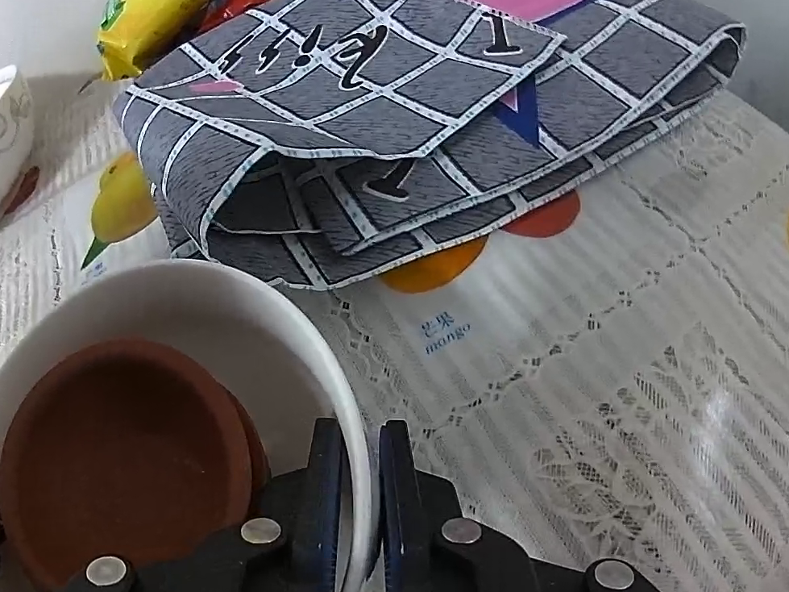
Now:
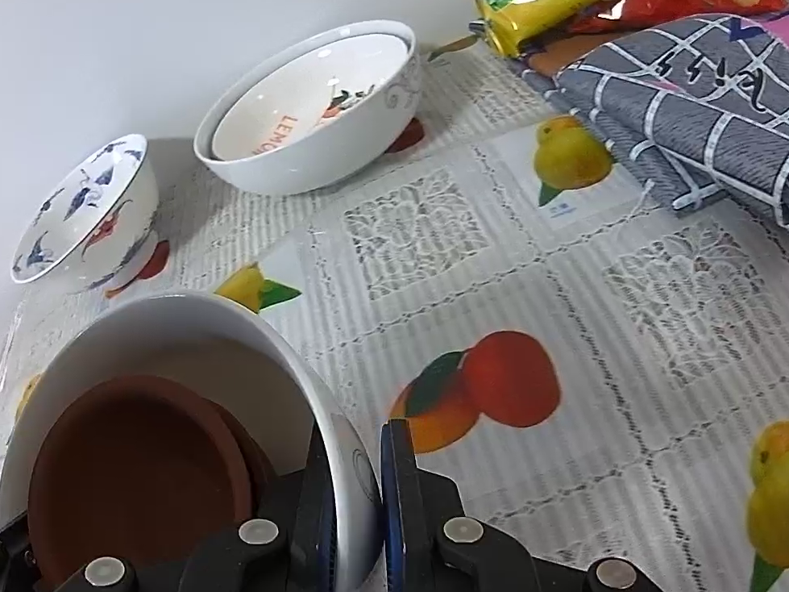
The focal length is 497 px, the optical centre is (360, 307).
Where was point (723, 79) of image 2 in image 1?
[309, 55]
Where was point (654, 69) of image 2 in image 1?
[218, 66]
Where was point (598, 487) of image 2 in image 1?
out of view
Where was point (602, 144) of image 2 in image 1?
hidden
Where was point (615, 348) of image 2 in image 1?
hidden
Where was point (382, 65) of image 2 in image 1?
hidden
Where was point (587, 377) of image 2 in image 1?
hidden
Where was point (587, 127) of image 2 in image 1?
hidden
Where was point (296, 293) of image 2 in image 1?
out of view
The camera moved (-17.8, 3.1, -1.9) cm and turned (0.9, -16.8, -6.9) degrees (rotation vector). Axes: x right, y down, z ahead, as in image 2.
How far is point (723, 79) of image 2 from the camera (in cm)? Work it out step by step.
Match in image 1: (309, 55)
Lens distortion: too large to triangulate
Estimated depth ≈ 22.7 cm
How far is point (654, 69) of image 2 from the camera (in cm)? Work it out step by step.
Match in image 1: (218, 66)
Lens distortion: too large to triangulate
Estimated depth ≈ 25.0 cm
